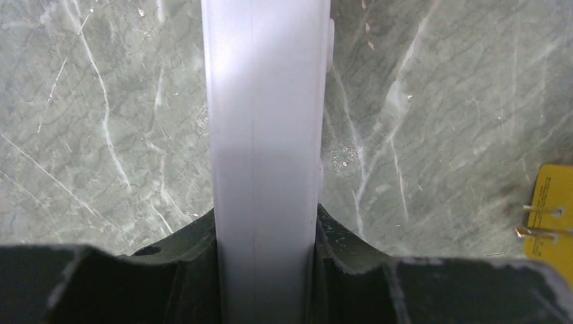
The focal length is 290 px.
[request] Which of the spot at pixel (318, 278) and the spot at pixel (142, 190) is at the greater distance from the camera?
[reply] the spot at pixel (142, 190)
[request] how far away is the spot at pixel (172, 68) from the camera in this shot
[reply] 15.8 centimetres
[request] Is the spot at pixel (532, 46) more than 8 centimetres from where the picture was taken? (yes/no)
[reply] yes
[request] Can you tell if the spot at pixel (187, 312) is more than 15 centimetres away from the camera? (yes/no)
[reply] no
